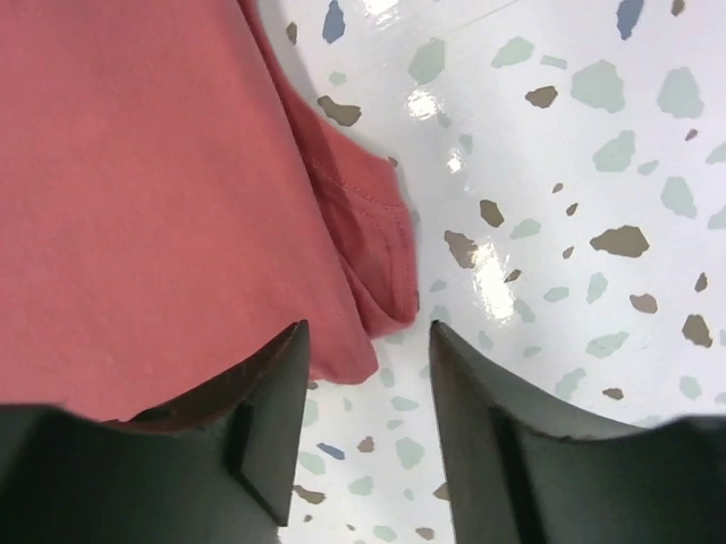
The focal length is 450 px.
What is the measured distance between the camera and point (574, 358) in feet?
0.71

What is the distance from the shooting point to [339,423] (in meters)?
0.24

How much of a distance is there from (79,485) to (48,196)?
212mm

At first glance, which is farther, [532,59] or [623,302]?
[623,302]

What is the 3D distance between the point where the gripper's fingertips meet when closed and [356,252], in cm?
6.3

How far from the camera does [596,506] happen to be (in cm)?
4.5

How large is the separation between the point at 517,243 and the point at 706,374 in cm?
11.4

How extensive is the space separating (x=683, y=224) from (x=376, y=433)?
0.18 m

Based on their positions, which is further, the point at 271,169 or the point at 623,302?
the point at 623,302

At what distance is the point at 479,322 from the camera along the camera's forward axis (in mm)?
216

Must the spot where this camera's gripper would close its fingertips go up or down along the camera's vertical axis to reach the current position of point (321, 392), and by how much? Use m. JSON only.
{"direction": "down", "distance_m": 0.042}

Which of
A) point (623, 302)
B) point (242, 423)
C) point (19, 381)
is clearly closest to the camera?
point (242, 423)

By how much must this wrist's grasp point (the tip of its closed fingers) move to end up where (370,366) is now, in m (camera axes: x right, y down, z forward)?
(0.001, 0.023, 0.060)

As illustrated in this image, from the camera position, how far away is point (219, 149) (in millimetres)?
186

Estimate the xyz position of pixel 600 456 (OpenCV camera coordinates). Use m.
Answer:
(0.022, 0.017, 0.043)

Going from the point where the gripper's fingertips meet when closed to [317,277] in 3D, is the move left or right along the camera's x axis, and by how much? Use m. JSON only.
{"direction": "left", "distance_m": 0.023}

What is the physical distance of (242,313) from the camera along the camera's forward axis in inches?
8.36

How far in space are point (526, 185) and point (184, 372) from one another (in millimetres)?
186

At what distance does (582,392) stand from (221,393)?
193 millimetres

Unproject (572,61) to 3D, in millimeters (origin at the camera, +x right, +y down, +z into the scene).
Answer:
(82, -89, 180)

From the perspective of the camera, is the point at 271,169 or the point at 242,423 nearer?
the point at 242,423

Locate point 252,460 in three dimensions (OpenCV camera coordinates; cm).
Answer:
(-2.1, 3.2, 7.7)

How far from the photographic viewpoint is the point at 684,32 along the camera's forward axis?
174mm

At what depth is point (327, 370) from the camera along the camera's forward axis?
0.21 m

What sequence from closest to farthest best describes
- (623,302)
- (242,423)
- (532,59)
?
(242,423), (532,59), (623,302)

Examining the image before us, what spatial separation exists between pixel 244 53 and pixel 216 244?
8.1 centimetres

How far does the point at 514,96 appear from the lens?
0.19 meters
